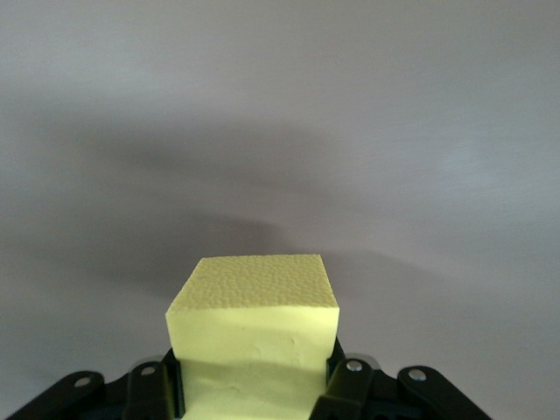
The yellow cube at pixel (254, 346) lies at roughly 120 millimeters from the camera.
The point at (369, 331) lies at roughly 239 millimeters from the camera.
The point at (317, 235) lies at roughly 232 millimeters from the camera.
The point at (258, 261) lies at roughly 164 millimeters from the camera.
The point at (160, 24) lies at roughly 222 millimeters from the camera.
